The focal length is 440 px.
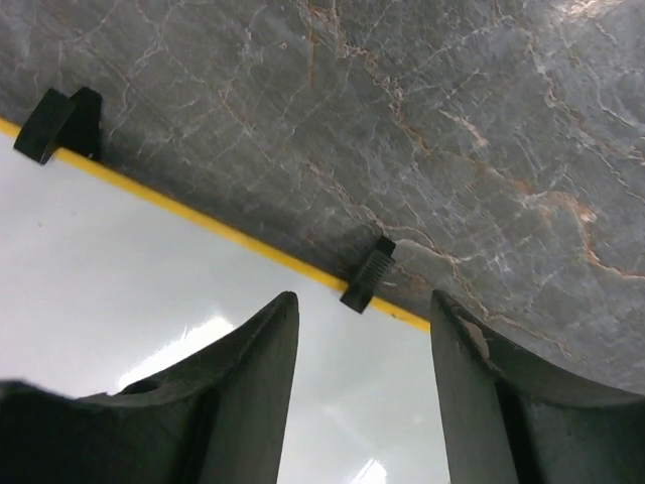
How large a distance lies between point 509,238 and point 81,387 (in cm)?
22.2

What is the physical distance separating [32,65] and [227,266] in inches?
4.95

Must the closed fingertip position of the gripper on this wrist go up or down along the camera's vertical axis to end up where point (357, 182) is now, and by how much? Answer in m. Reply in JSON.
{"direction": "up", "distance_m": 0.047}

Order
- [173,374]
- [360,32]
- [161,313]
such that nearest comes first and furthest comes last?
[173,374] < [360,32] < [161,313]

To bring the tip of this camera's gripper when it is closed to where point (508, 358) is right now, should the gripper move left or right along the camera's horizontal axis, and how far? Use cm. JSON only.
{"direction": "right", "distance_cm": 2.3}

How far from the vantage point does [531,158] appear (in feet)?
0.568

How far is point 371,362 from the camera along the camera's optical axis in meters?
0.242

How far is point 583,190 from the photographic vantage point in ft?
0.576

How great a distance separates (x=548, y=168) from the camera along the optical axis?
0.174m

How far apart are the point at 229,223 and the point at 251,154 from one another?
0.050m

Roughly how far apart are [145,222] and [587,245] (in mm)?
210

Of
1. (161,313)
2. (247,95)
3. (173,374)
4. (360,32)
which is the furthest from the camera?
(161,313)

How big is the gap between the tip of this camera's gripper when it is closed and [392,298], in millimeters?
108

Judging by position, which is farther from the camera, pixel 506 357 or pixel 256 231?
pixel 256 231

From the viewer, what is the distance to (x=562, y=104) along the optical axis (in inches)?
6.14

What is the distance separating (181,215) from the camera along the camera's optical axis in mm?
216

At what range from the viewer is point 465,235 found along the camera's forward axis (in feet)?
0.682

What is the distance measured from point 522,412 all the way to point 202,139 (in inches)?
7.57

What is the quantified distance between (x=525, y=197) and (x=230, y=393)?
158mm

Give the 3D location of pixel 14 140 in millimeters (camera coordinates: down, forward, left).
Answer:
(-44, 203, 133)

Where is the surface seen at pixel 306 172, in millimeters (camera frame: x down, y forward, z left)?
(-33, 210, 7)

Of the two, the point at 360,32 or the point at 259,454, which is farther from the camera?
the point at 360,32

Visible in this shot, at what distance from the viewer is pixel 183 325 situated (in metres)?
0.230

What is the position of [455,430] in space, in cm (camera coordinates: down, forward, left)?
(4.5, 10.1, -3.2)

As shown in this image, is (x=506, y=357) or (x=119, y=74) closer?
(x=506, y=357)

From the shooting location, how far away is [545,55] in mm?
147

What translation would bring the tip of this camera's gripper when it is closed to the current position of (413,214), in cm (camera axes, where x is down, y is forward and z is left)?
(-3.2, 6.0, -3.0)
